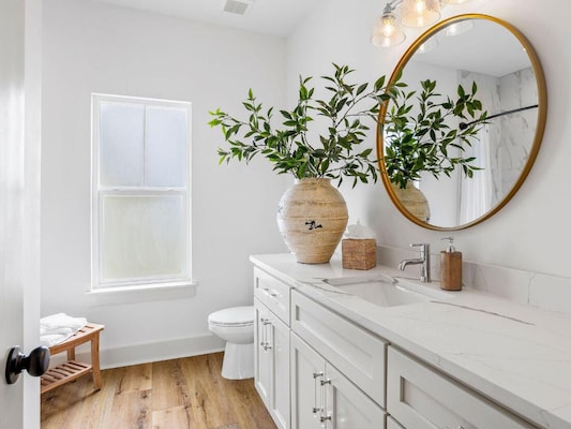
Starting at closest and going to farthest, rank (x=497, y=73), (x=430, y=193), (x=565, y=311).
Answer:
(x=565, y=311) → (x=497, y=73) → (x=430, y=193)

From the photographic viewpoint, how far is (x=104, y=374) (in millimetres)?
2622

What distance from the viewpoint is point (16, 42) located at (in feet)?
2.58

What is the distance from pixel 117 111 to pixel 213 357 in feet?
6.65

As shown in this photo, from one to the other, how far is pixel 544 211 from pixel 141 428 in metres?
2.12

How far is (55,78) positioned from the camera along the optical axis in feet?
8.48

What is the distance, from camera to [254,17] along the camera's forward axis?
112 inches

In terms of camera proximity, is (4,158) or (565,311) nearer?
(4,158)

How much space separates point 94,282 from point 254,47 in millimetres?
2246

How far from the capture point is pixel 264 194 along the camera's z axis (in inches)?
124

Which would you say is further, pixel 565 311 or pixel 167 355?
pixel 167 355

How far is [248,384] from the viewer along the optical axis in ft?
7.97

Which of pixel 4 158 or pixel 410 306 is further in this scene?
pixel 410 306

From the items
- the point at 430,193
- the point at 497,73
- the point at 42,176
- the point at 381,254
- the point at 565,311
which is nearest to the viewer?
the point at 565,311

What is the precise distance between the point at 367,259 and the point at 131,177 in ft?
6.57

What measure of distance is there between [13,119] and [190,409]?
191 cm

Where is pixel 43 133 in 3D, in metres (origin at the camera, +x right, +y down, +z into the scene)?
(-1.67, -0.56, 2.58)

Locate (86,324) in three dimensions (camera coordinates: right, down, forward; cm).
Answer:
(-130, 72, 245)

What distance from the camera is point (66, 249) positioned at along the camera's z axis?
2.63 m

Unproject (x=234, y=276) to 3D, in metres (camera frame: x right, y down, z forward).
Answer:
(-0.42, 0.51, 3.06)

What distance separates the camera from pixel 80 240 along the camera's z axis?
267cm

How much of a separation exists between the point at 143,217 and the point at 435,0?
7.92 ft

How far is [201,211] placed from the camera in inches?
117
